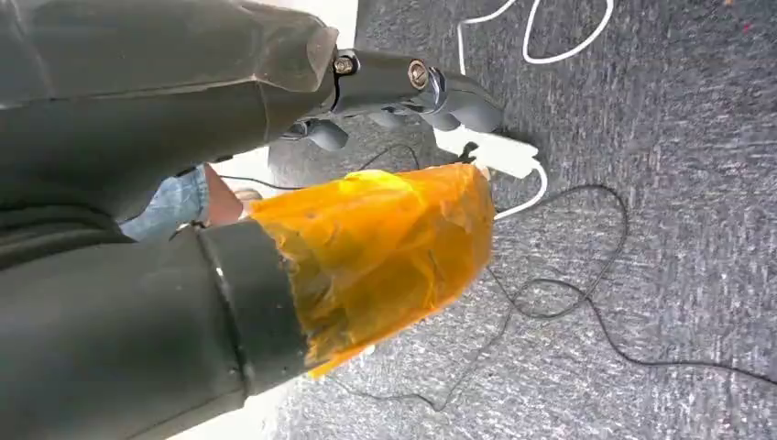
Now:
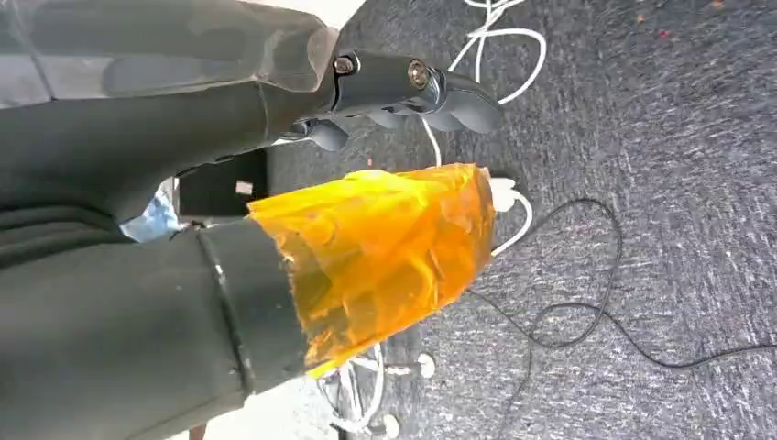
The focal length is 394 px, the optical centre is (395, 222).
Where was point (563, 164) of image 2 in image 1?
[591, 145]
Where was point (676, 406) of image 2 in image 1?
[625, 394]
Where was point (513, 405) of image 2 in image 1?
[481, 355]
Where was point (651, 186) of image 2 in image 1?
[672, 191]
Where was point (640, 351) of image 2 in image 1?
[609, 340]
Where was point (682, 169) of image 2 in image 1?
[710, 181]
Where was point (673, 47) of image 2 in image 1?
[752, 45]
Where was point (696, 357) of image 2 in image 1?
[659, 359]
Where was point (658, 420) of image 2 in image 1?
[605, 401]
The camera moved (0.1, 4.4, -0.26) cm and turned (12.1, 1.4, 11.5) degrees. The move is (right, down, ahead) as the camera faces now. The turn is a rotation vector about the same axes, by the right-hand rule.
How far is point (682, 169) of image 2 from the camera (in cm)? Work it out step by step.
Same point in image 1: (710, 181)
Lens distortion: small
Without the rotation = (710, 181) rotated by (-12.1, -1.4, -11.5) degrees = (684, 205)
Disparity in y = 205 - 169 = 36 px
Pixels from centre = 205 - 222 = -17 px
Depth = (focal length * move down - pixels from centre * move ahead) / disparity = (394 * 4.4 - (-17) * (-0.26)) / 36 = (1733.6 - 4.42) / 36 = 1729.18 / 36 = 48.0 cm
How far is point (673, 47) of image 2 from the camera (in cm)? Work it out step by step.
Same point in image 1: (752, 45)
Lens distortion: small
Without the rotation = (752, 45) rotated by (-12.1, -1.4, -11.5) degrees = (677, 81)
Disparity in y = 81 - 47 = 34 px
Pixels from centre = 81 - 222 = -141 px
Depth = (focal length * move down - pixels from centre * move ahead) / disparity = (394 * 4.4 - (-141) * (-0.26)) / 34 = (1733.6 - 36.66) / 34 = 1696.94 / 34 = 49.9 cm
